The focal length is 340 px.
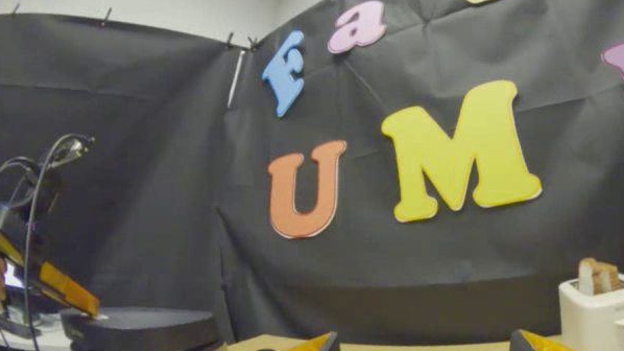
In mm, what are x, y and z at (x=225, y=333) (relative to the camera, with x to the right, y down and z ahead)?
(-378, 661, 1180)

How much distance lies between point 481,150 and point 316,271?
57.4cm

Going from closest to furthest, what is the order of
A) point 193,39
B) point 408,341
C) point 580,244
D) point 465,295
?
point 580,244
point 465,295
point 408,341
point 193,39

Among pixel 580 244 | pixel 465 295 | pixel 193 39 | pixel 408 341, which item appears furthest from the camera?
pixel 193 39

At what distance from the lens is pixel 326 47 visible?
1214mm

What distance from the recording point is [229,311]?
1221mm

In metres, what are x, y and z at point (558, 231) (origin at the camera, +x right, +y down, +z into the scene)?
(0.454, 0.111, 0.513)

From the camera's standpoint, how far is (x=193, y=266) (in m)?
1.253

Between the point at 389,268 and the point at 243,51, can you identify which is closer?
the point at 389,268

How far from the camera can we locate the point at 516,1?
66.8 centimetres

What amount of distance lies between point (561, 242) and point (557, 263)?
4.8cm

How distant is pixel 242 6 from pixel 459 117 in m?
2.304

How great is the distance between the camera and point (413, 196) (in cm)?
76.9

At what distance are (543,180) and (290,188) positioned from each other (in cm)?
75.8

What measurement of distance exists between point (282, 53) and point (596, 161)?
1.291m

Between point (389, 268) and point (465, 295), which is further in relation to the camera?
point (389, 268)

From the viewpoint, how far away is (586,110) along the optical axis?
0.502 m

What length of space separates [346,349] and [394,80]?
828mm

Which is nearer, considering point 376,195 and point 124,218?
point 376,195

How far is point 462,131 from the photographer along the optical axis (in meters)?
0.704

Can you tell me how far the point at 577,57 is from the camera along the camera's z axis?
1.740ft

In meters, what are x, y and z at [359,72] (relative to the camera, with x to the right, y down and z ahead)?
(0.131, -0.364, 1.026)

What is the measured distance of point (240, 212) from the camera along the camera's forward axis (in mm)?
1242
